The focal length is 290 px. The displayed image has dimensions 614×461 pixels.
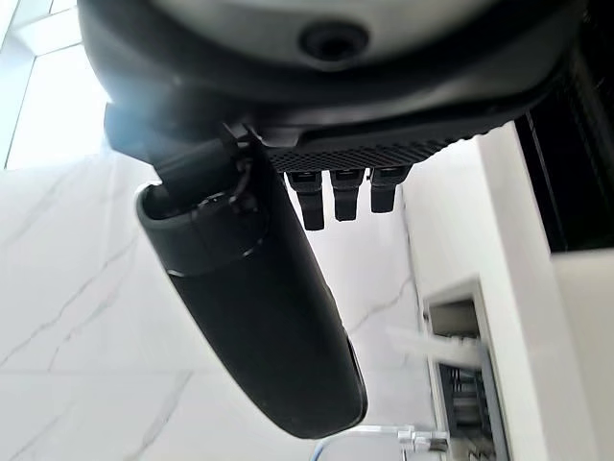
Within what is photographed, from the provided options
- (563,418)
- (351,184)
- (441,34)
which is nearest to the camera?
(441,34)

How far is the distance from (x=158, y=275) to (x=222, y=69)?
38.87 inches

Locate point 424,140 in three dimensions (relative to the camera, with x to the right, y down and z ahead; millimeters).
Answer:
(26, -22, 63)

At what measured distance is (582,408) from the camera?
0.750 ft

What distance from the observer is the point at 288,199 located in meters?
0.065

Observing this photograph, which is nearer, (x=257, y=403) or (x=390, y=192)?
(x=257, y=403)

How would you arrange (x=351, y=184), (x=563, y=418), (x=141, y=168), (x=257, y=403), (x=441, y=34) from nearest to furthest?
(x=441, y=34), (x=257, y=403), (x=351, y=184), (x=563, y=418), (x=141, y=168)

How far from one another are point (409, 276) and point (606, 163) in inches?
19.11

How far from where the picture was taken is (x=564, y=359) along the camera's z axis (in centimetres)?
24.1

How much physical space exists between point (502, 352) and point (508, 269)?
82 mm

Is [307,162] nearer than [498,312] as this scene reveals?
Yes

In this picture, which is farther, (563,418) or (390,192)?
(563,418)

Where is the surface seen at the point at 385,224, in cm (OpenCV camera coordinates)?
(22.1, -4.8, 80.9)

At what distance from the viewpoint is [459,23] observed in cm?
4.2

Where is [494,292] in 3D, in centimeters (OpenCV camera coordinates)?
(18.1, 4.9, 27.8)

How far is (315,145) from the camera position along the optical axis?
6.3 cm

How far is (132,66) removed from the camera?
0.046 m

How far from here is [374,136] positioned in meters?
0.061

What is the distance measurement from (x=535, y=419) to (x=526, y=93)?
29.4cm

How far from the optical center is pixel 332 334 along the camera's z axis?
0.072m

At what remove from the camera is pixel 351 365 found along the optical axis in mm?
81

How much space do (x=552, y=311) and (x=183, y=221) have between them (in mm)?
315

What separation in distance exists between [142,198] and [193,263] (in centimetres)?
1.6
